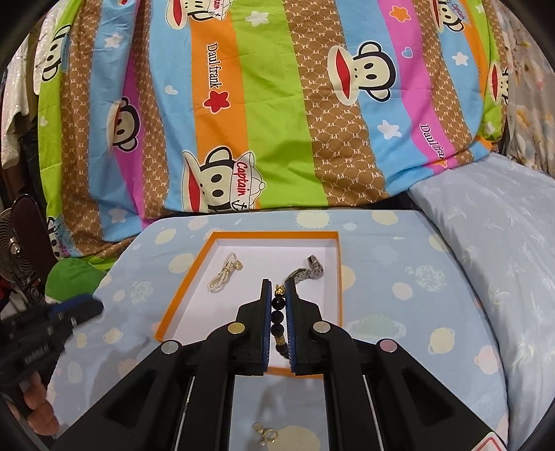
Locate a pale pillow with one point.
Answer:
(503, 243)

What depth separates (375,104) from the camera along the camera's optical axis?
442 mm

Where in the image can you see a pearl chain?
(224, 272)

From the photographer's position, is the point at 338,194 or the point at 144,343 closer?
the point at 144,343

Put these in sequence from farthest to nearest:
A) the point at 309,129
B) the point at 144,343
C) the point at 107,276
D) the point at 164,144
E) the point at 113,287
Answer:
the point at 164,144
the point at 309,129
the point at 107,276
the point at 113,287
the point at 144,343

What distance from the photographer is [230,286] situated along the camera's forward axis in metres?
0.29

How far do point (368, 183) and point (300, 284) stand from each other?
267mm

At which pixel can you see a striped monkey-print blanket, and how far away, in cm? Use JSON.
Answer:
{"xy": [278, 104], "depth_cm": 45.7}

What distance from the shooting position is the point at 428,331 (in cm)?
18.7

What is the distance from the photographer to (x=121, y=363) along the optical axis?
0.20 meters

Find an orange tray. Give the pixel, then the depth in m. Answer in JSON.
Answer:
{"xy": [179, 298], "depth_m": 0.258}

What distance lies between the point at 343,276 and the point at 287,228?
0.475ft

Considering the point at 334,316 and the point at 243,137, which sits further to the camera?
the point at 243,137

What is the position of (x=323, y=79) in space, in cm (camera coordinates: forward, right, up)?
(43.6, 11.2, 39.1)

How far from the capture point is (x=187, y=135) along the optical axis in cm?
46.2

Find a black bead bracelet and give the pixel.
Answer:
(278, 323)

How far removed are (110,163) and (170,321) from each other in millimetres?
546

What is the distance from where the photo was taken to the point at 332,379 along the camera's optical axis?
0.05 metres

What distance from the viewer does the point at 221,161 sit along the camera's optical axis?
1.606ft

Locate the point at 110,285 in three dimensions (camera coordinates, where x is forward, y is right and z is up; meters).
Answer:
(0.321, -0.335, -0.104)

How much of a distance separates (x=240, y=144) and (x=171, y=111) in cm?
21.4

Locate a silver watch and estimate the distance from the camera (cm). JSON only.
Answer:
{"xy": [310, 269], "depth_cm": 28.9}

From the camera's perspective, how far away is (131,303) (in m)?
0.28
